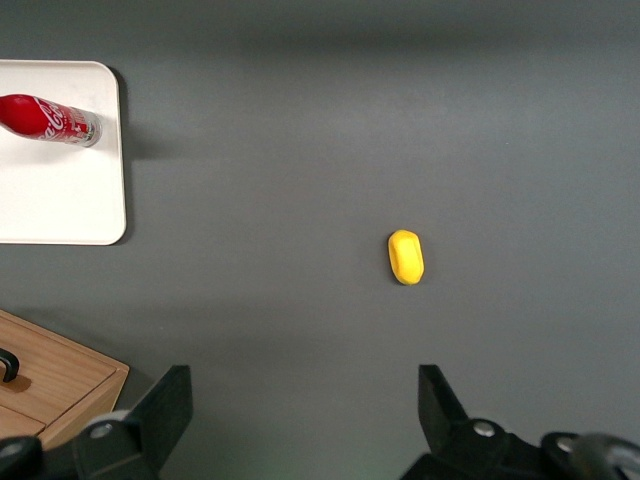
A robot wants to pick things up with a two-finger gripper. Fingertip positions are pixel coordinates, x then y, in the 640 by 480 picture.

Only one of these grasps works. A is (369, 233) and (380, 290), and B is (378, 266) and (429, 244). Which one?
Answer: B

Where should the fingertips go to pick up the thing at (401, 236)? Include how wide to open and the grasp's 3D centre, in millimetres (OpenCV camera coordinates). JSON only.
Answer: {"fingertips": [[383, 259], [425, 253]], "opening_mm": 64, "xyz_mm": [119, 24, 579]}

